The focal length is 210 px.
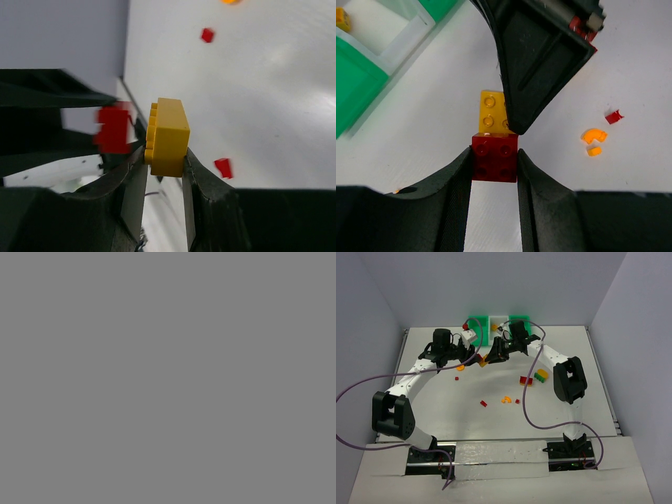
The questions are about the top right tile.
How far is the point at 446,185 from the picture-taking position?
8.1 cm

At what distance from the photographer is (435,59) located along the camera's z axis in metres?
0.36

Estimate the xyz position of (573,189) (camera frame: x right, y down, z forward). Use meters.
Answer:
(0.113, 0.100, 0.329)

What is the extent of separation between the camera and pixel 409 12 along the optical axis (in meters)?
0.34

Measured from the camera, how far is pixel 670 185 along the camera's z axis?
13.41 inches

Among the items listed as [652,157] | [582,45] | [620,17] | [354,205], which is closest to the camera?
[354,205]

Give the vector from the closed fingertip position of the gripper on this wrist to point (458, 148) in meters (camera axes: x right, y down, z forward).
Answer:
(-0.066, 0.017, 0.179)

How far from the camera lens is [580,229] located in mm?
36

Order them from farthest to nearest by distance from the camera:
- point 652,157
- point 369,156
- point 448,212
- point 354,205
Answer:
point 652,157 > point 369,156 > point 448,212 > point 354,205

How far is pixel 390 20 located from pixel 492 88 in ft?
0.74

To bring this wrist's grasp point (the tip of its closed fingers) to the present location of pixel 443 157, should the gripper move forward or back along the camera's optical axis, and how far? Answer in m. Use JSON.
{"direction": "forward", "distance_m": 0.175}

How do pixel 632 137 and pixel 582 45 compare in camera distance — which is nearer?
pixel 582 45

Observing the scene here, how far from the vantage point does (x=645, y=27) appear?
1.347 ft

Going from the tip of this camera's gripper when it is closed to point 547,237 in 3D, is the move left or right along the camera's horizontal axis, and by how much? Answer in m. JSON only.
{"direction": "right", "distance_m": 0.019}

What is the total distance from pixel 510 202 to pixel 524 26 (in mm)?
257

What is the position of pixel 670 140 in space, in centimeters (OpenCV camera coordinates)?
(29.5, 2.4, 35.9)

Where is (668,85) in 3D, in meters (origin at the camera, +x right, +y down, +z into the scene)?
(0.313, -0.079, 0.384)

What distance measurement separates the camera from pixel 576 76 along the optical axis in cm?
37.4

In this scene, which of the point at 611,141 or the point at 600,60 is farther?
the point at 600,60

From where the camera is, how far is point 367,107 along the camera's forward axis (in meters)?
0.33

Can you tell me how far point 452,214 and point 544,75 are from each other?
106mm

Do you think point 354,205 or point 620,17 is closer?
point 354,205

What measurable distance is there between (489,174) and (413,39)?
11.60 inches

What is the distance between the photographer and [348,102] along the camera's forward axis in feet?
0.96

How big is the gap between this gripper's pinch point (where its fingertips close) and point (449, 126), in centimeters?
20.5

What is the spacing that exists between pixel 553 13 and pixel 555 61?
3.0cm

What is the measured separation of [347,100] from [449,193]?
0.30 m
